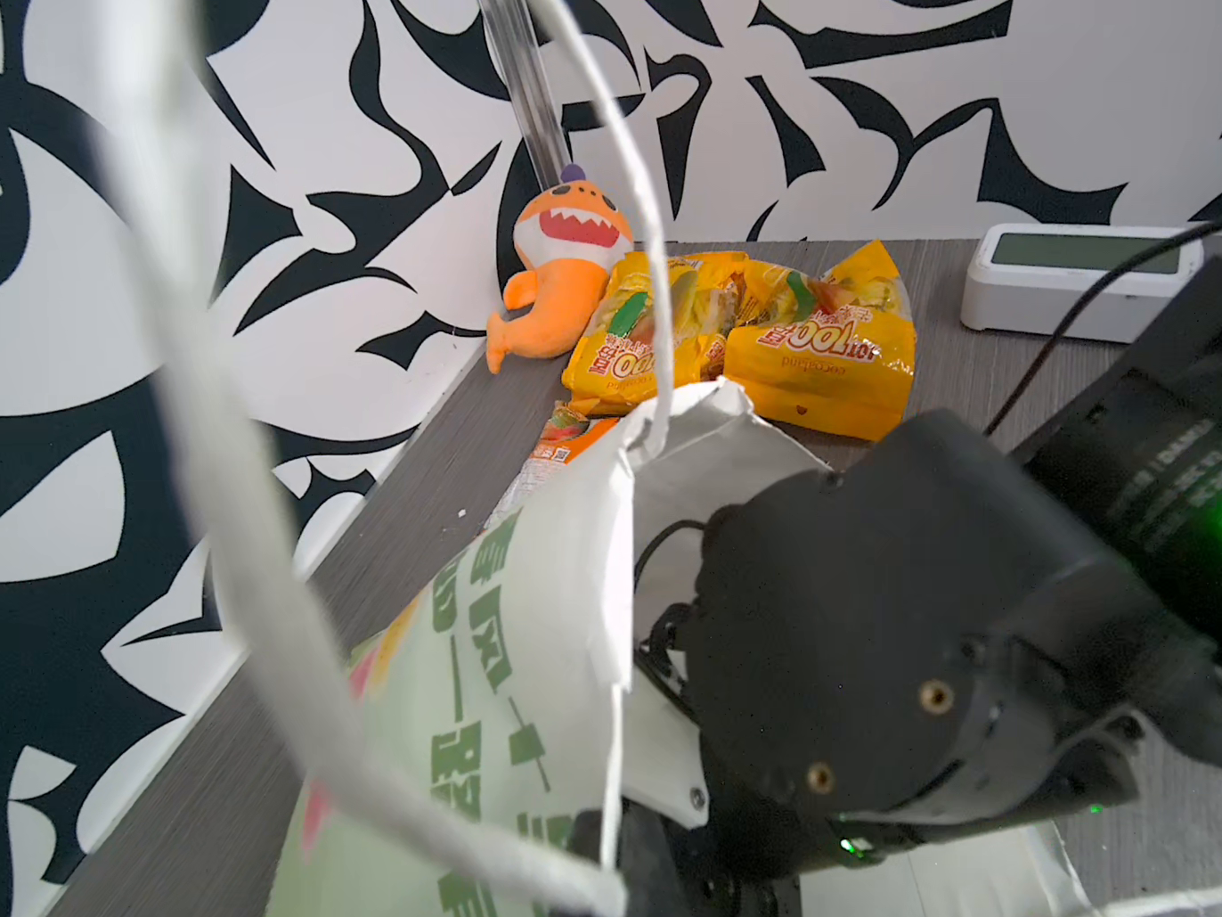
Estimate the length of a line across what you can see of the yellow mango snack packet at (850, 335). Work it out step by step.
True size ≈ 12.6 cm
Edges: (749, 316), (914, 348)
Size in pixels = √((914 - 749)² + (348 - 316)²) = 168 px
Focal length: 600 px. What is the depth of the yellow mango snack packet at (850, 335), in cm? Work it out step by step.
Depth = focal length × true size / size in pixels = 600 × 12.6 / 168 = 45.0 cm
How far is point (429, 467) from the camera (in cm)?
56.5
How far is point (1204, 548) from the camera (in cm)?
11.6
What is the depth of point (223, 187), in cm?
45.3
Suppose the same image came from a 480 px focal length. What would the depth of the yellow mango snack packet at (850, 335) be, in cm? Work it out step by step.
Depth = focal length × true size / size in pixels = 480 × 12.6 / 168 = 36.0 cm
